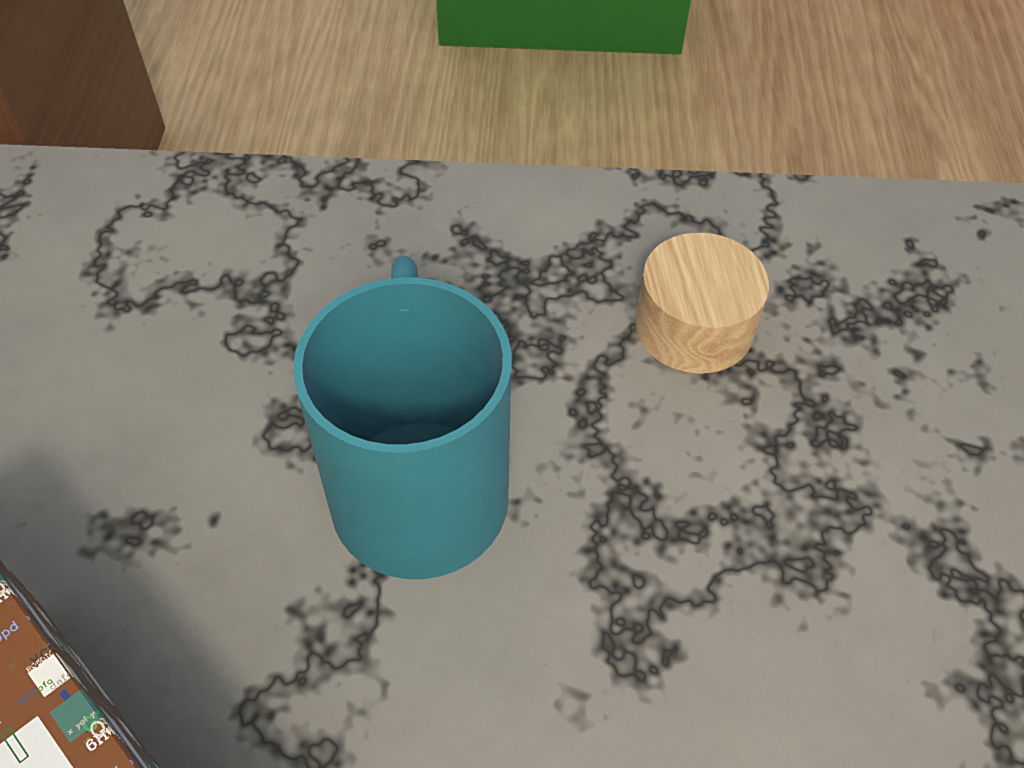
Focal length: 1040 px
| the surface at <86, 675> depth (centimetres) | 35 |
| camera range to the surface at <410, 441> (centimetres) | 44 |
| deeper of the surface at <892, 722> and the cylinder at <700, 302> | cylinder at <700, 302> |
